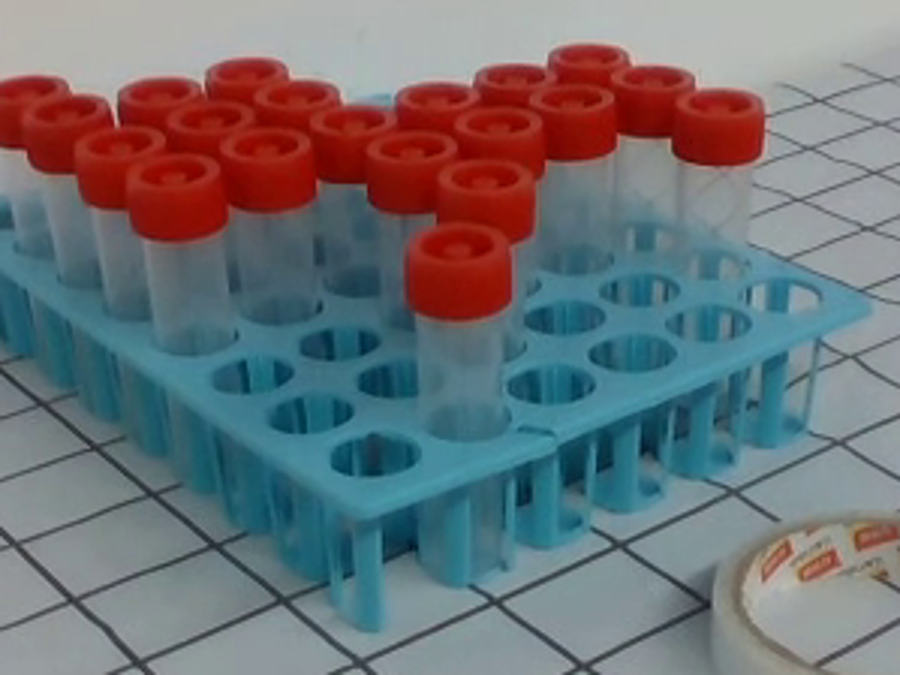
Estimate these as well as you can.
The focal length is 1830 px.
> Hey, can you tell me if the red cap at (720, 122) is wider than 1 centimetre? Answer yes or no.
yes
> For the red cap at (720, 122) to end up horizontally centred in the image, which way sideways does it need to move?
left
